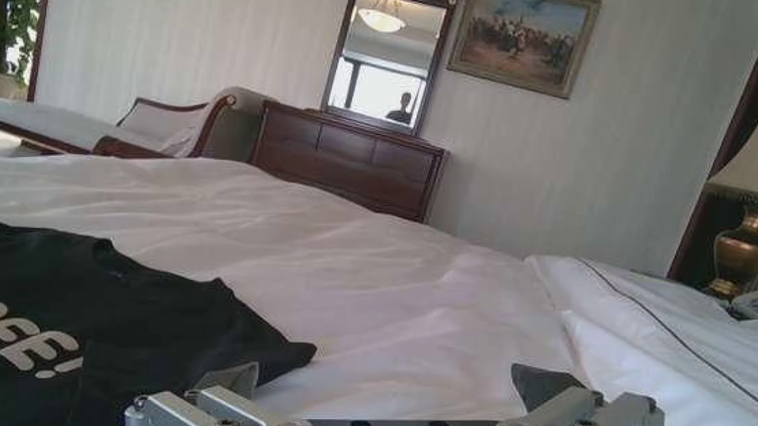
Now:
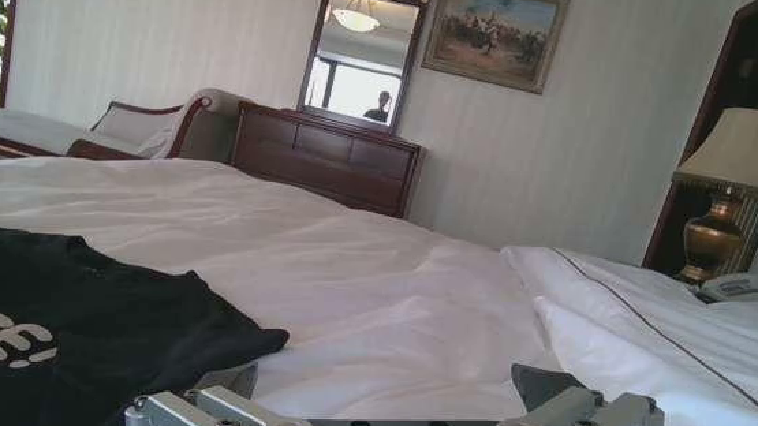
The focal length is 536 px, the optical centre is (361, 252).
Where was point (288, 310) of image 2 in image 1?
[315, 322]
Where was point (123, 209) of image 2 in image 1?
[149, 210]
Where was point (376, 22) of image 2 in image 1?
[401, 23]
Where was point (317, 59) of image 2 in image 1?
[342, 59]
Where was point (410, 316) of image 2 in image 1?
[437, 329]
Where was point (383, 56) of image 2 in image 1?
[407, 57]
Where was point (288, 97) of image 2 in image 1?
[312, 97]
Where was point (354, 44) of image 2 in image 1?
[379, 45]
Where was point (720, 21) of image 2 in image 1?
[757, 27]
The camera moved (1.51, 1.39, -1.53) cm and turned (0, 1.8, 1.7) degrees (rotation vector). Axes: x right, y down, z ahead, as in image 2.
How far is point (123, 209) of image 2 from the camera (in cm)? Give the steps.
In image 1: (149, 210)
Lens distortion: small
Without the rotation = (149, 210) rotated by (0, -1.8, -1.7) degrees = (128, 216)
Parallax in y = 216 - 209 = 7 px, too small to triangulate
Depth by eye ≈ 93.5 cm
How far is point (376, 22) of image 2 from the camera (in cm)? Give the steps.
In image 1: (401, 23)
Lens distortion: small
Without the rotation = (401, 23) rotated by (0, -1.8, -1.7) degrees = (377, 23)
Parallax in x = 377 - 376 = 1 px, too small to triangulate
Depth by eye ≈ 352.1 cm
